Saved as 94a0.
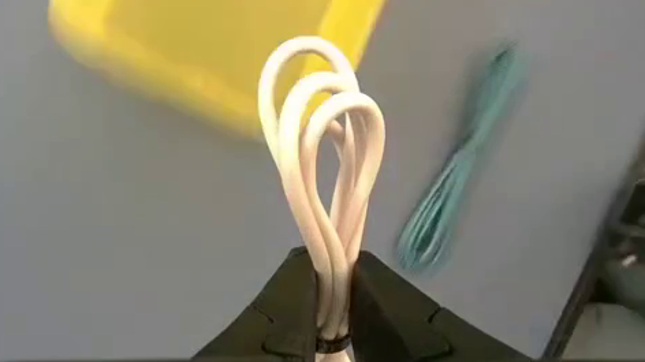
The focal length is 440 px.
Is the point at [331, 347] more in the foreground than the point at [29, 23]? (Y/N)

Y

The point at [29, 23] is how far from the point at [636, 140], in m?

0.454

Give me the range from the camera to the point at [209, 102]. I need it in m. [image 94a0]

0.216

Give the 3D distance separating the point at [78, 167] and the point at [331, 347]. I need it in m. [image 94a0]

0.200

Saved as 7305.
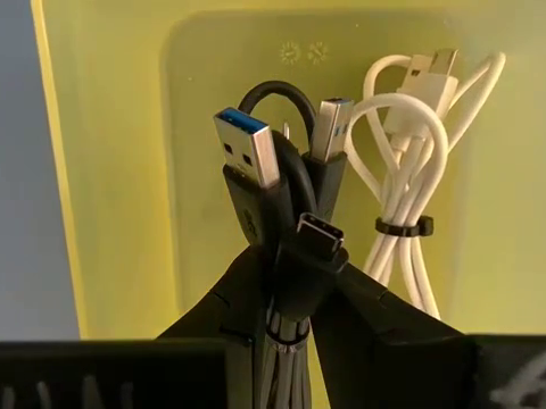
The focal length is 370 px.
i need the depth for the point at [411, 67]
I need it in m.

0.119

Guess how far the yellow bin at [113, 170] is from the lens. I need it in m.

0.128

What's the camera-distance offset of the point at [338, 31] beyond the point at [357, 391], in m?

0.054

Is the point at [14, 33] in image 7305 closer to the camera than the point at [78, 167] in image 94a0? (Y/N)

Y

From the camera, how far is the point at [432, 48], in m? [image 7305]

0.125

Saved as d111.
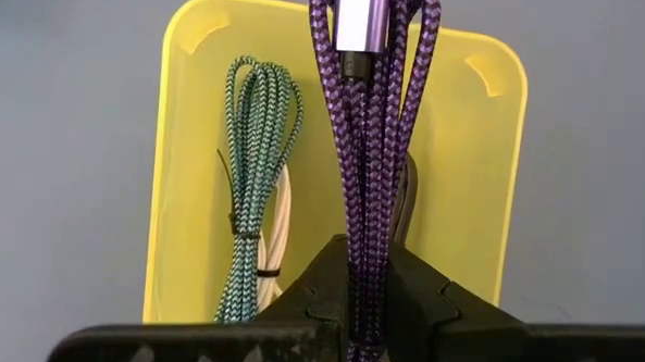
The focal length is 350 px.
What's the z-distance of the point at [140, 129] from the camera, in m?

0.184

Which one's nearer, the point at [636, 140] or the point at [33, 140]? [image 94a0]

point at [33, 140]

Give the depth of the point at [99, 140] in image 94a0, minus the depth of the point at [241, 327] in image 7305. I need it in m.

0.179

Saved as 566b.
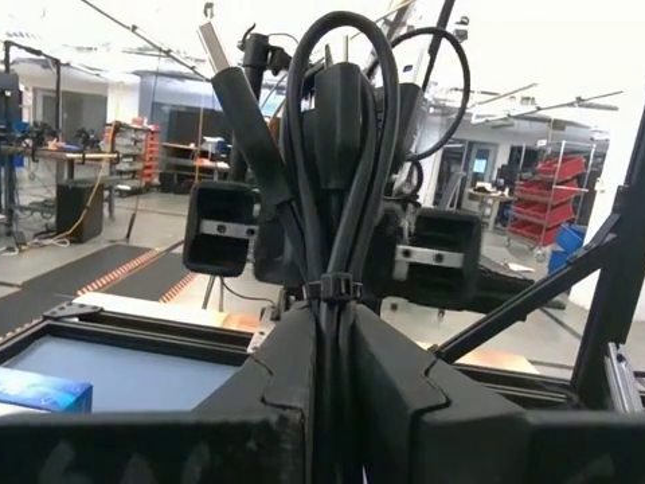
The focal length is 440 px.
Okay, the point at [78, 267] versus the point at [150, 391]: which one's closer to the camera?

point at [150, 391]

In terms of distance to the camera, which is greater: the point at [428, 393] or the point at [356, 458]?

point at [356, 458]

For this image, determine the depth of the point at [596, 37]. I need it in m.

4.333

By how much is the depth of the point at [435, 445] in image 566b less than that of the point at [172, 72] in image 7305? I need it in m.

0.065

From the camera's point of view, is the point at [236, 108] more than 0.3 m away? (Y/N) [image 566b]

N

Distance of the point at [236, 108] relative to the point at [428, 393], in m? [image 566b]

0.088

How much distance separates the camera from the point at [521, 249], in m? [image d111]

0.209

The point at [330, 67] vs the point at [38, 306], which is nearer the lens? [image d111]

point at [330, 67]

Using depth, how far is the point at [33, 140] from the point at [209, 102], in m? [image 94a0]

0.102

